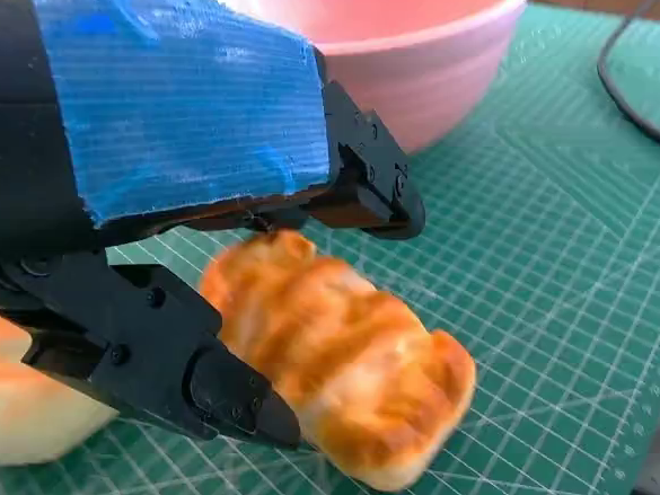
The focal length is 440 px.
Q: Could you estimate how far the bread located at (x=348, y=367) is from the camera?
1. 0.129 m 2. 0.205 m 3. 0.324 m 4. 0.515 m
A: 1. 0.129 m
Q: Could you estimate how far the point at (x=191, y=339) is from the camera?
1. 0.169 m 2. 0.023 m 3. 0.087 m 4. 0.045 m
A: 3. 0.087 m
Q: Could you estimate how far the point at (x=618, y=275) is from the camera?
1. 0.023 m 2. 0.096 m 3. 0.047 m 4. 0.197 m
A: 4. 0.197 m
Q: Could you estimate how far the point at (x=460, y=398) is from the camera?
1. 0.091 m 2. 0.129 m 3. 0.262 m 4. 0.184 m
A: 2. 0.129 m
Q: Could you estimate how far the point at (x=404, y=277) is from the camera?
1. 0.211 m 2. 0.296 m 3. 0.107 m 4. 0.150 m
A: 1. 0.211 m
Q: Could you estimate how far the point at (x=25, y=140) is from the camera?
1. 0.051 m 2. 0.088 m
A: 1. 0.051 m
